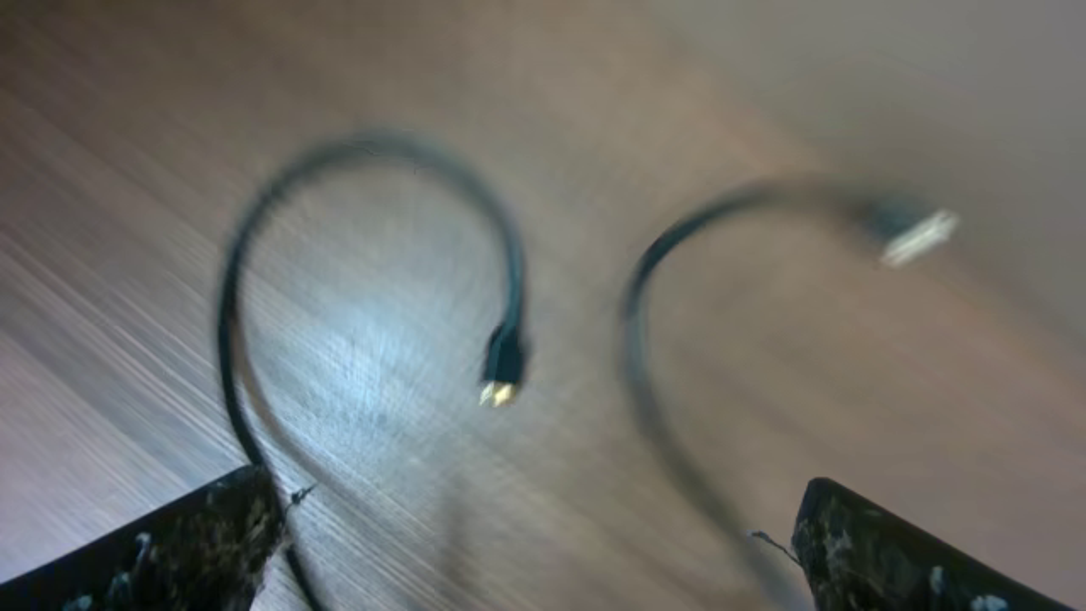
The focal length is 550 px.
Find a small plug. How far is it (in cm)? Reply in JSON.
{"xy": [506, 355], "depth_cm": 22.9}
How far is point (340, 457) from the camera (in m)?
0.21
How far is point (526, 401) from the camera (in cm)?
22.6
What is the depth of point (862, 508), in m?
0.08
